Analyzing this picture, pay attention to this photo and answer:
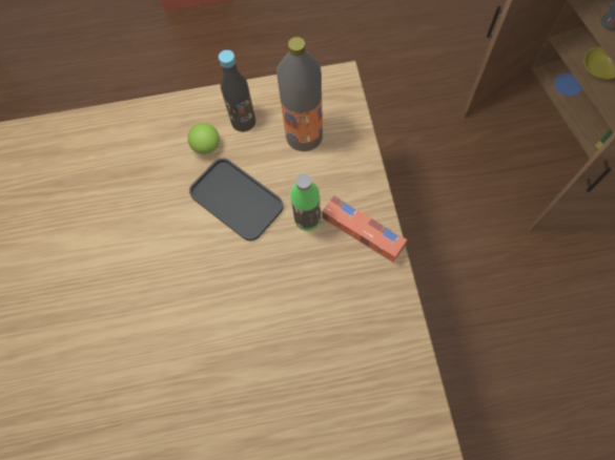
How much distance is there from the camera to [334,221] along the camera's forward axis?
1162 millimetres

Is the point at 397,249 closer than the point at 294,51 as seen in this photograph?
No

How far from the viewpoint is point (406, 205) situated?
1877mm

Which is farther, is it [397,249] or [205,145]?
[205,145]

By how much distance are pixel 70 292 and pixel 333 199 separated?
1.943 ft

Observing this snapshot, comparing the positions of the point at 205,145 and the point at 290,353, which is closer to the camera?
the point at 290,353

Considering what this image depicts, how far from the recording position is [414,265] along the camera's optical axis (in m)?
1.794

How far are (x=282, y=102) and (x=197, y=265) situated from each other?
0.389 meters

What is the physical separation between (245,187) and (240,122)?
153mm

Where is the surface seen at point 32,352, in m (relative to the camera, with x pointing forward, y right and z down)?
(1.112, -0.560, 0.249)

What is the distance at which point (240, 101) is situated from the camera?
1.180 meters

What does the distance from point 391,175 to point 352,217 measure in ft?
2.668

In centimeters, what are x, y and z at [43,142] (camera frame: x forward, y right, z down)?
(130.1, -62.6, -20.9)

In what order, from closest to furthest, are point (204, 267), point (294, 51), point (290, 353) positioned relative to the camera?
point (294, 51) → point (290, 353) → point (204, 267)

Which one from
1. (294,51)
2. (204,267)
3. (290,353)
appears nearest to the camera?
(294,51)

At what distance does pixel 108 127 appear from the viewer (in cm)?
130.9

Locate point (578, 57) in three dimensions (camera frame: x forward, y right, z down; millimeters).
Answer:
(1865, 936, -597)

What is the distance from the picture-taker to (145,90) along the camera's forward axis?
2101 mm

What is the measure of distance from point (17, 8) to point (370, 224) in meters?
1.976

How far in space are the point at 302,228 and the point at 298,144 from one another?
0.200 m

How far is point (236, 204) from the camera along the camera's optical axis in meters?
1.216

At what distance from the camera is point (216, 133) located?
48.37 inches

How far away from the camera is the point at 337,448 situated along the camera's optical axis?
1.019 meters
